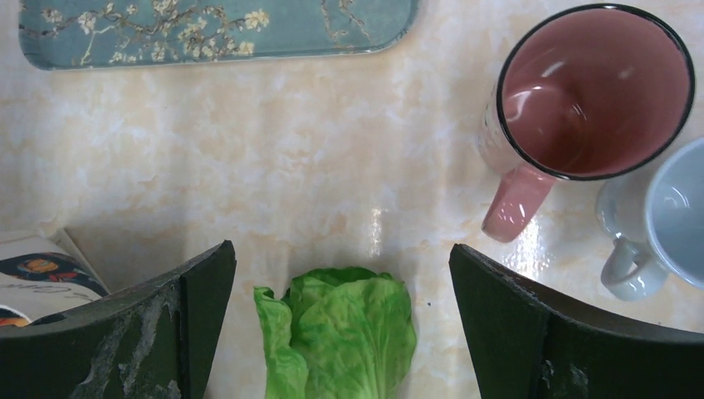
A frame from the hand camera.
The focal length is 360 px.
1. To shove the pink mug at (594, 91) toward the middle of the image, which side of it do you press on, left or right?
right
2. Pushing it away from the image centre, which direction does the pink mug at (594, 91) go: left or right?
right
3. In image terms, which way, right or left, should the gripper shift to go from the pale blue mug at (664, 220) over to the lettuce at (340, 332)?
left
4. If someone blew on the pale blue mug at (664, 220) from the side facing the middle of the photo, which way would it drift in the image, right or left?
right
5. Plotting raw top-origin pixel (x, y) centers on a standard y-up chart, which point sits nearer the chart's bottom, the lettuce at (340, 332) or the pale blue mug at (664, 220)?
the pale blue mug
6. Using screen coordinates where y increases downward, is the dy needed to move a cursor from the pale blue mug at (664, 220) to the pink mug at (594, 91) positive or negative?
negative
